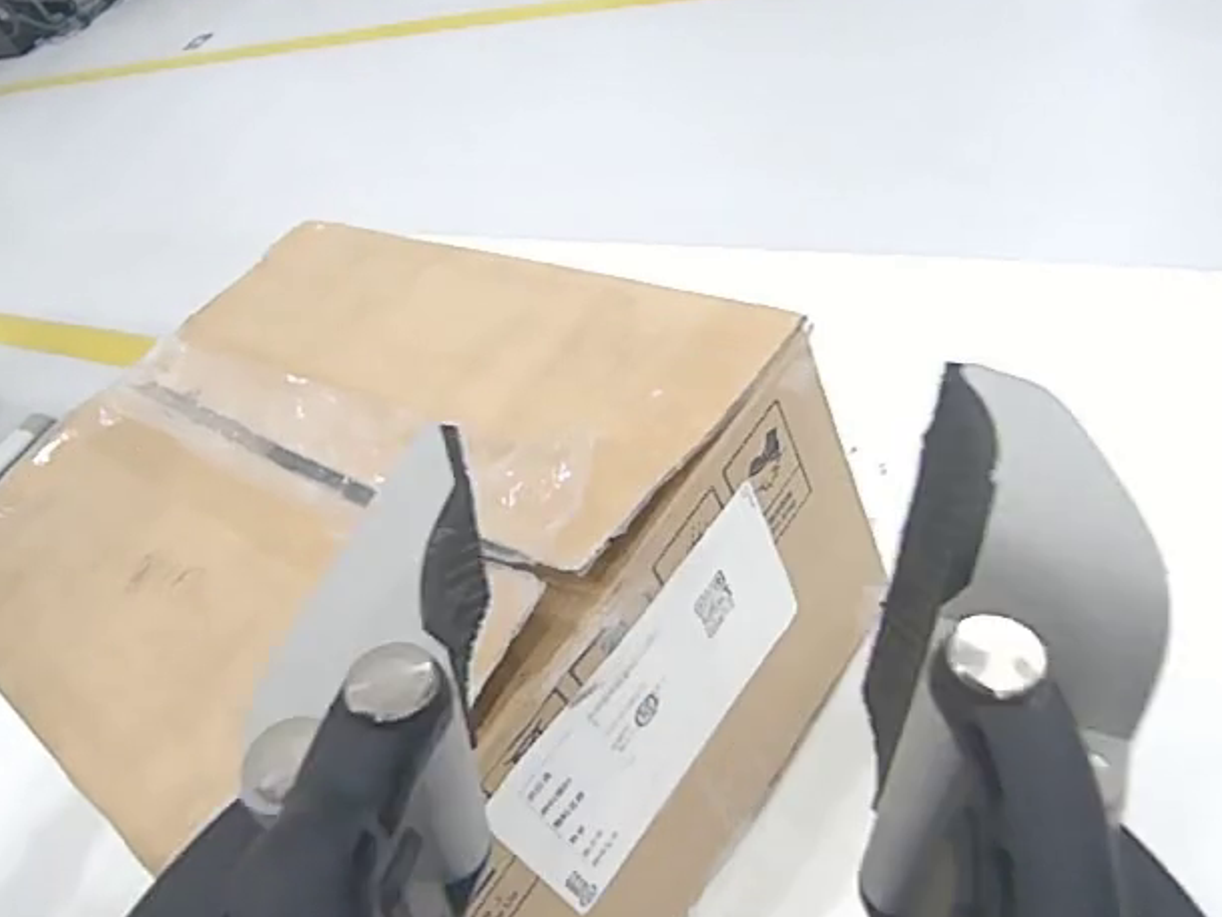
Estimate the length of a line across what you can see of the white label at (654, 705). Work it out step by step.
Actual span ≈ 12.9 cm
Opposite edges: (529, 868), (776, 549)
Span in the image = sqrt((776 - 529)^2 + (868 - 549)^2) = 403 px
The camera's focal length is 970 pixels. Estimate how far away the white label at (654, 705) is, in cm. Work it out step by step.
Depth = focal length * actual span / span in the image = 970 * 12.9 / 403 = 31.0 cm
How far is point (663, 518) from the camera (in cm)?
28.5
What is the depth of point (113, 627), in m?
0.336
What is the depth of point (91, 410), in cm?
44.3
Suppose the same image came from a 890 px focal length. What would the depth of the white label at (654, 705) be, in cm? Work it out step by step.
Depth = focal length * actual span / span in the image = 890 * 12.9 / 403 = 28.5 cm
